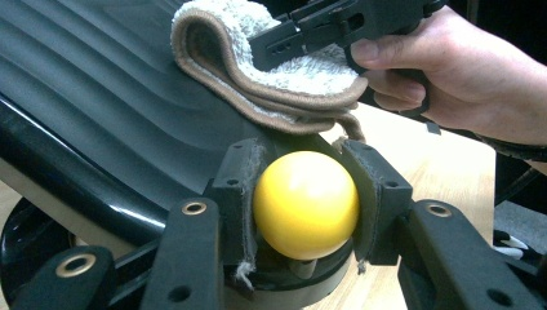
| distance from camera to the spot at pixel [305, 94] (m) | 0.179 |
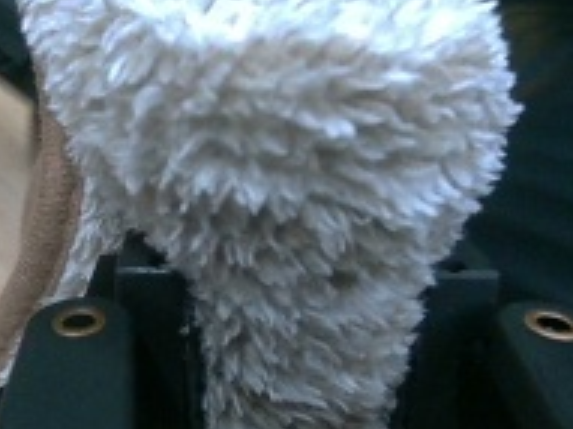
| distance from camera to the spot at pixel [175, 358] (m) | 0.077 |
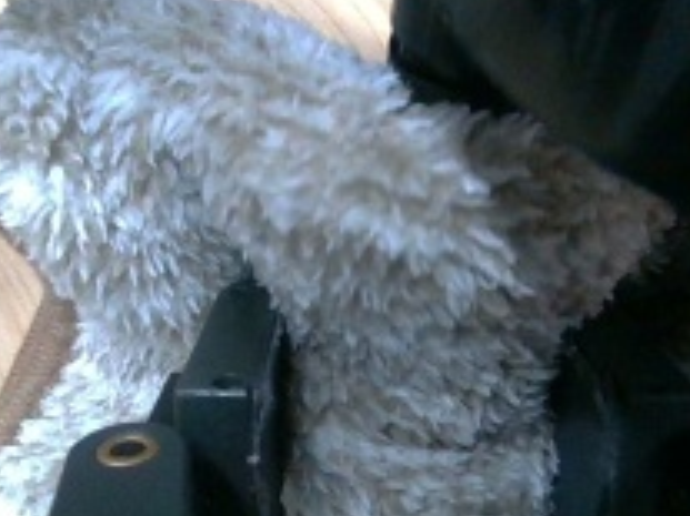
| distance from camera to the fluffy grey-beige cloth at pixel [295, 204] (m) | 0.084 |
